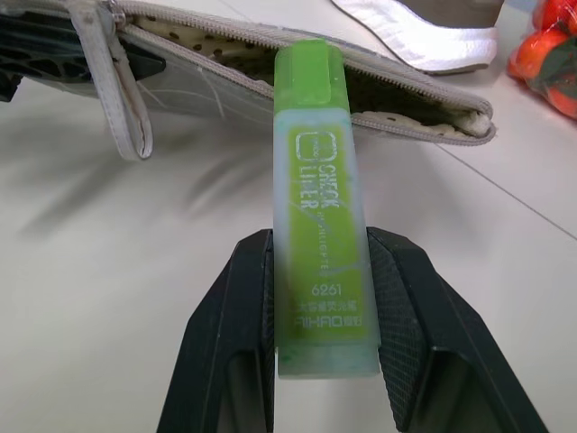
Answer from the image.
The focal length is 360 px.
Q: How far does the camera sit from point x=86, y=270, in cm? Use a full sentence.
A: Point x=86, y=270 appears at a camera distance of 16 cm.
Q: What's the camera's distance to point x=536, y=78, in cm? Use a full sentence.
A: Looking through the camera, point x=536, y=78 is about 31 cm away.
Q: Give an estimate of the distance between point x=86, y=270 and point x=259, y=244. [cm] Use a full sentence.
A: distance from point x=86, y=270 to point x=259, y=244 is roughly 12 cm
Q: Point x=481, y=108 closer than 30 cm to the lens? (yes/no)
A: Yes.
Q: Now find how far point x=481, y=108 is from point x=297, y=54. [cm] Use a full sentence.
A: The distance from point x=297, y=54 to point x=481, y=108 is 8 cm.
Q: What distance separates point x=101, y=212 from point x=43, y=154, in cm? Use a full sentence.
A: A straight line from point x=101, y=212 to point x=43, y=154 would be 5 cm long.
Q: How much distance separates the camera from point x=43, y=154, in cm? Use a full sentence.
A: The estimated depth of point x=43, y=154 from the camera is 19 cm.
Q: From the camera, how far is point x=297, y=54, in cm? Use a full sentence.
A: Point x=297, y=54 sits 12 cm from the camera.
